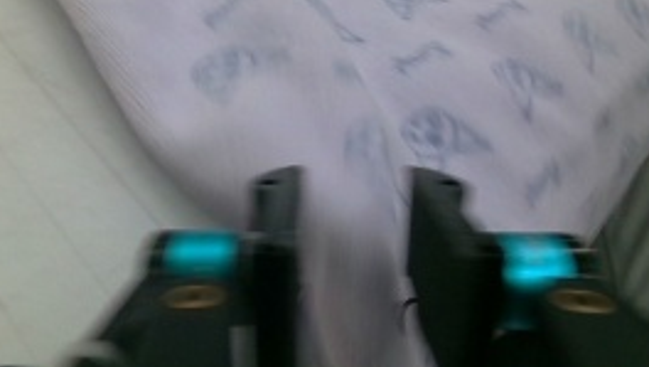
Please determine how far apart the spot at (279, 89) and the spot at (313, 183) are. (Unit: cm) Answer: 3.6 centimetres
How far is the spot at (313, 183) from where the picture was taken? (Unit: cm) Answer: 12.6 centimetres
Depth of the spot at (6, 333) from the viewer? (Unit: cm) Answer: 11.1 centimetres
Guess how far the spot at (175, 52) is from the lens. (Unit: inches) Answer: 6.1 inches
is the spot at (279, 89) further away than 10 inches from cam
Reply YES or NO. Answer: NO
